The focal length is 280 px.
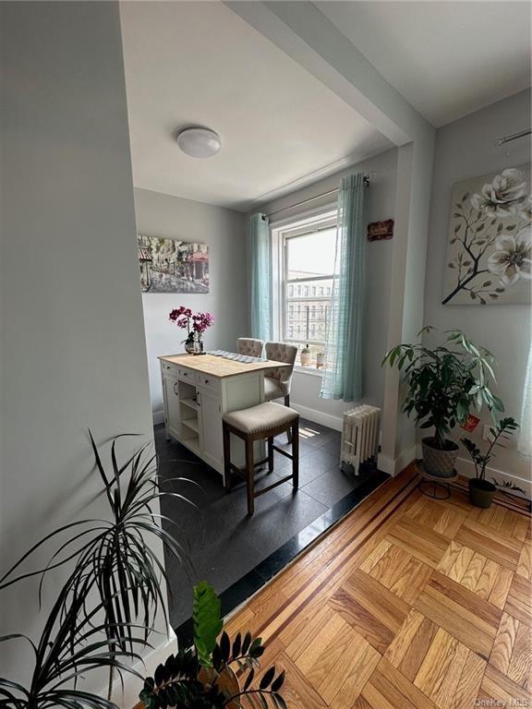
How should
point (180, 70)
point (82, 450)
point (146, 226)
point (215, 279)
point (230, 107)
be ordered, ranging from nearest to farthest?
point (82, 450) → point (180, 70) → point (230, 107) → point (146, 226) → point (215, 279)

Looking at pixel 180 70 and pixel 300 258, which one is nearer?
pixel 180 70

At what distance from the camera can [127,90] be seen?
1.61m

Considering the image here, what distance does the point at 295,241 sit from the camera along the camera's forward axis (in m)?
3.43

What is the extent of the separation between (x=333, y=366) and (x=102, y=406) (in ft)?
7.08

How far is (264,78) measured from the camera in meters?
1.53

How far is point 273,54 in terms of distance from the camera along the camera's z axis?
1.39m

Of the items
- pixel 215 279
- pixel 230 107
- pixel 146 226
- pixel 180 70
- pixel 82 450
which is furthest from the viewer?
pixel 215 279

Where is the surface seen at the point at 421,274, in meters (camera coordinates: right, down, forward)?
(1.20, -0.61, 2.13)

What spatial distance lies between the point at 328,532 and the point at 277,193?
10.6ft

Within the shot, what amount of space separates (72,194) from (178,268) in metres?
2.58

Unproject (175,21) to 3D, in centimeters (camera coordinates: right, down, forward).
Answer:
(-40, -149, 123)

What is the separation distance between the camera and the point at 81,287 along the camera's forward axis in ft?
2.59

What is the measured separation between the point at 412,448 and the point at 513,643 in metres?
1.32

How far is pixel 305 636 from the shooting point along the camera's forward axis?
1.14m

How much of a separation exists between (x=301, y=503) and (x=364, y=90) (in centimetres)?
247

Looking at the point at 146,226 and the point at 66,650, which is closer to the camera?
the point at 66,650

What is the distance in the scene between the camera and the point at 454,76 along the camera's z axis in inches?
61.6

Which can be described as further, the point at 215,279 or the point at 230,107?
the point at 215,279

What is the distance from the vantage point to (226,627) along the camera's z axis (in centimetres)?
117

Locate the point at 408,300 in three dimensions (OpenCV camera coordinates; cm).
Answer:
(105, -40, 204)

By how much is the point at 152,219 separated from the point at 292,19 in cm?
233

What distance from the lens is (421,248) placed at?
208cm
